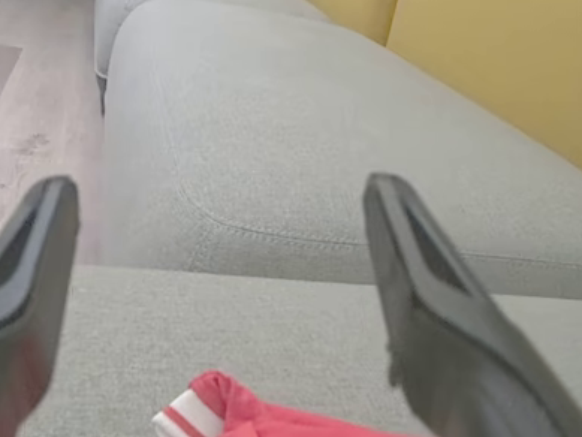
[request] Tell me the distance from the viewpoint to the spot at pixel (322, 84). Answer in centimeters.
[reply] 96.5 centimeters.
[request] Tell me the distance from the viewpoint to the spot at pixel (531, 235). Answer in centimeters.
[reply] 70.8 centimeters.
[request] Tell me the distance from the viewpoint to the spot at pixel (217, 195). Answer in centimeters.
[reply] 64.6 centimeters.
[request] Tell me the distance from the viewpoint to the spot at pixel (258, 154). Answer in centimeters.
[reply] 70.8 centimeters.
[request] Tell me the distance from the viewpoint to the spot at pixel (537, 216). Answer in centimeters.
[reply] 73.4 centimeters.
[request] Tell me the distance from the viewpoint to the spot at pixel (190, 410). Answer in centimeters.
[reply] 26.9 centimeters.
